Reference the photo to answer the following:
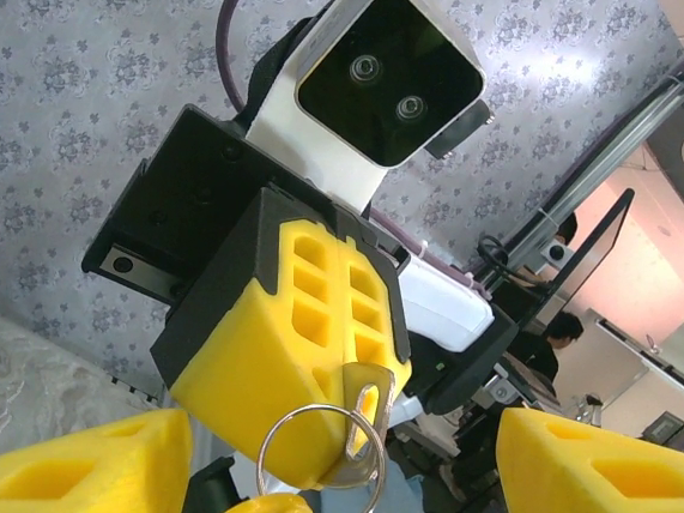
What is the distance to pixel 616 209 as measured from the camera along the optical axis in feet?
2.033

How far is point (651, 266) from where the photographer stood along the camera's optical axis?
11.631 ft

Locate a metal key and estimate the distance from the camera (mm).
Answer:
(365, 386), 97 mm

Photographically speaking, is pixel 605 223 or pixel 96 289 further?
pixel 96 289

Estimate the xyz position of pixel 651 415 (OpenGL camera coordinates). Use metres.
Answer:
(2.344, -1.204, -3.545)

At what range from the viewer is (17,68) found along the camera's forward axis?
0.568m

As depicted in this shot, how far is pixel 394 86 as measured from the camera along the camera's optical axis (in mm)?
132

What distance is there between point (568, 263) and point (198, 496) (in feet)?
1.726

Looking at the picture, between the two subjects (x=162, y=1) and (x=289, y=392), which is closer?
(x=289, y=392)

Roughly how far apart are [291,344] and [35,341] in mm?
663

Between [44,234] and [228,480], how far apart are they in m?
0.436

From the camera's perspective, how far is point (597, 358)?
12.128 ft

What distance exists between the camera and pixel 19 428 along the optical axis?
19.93 inches

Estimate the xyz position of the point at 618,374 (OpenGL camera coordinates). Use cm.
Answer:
(221.4, -94.4, -374.6)

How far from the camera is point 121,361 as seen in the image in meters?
0.739

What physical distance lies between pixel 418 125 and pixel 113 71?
0.581 metres

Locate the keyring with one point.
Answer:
[320, 463]

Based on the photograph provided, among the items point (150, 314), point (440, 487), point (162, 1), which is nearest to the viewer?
point (162, 1)

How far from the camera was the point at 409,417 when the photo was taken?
0.469 metres
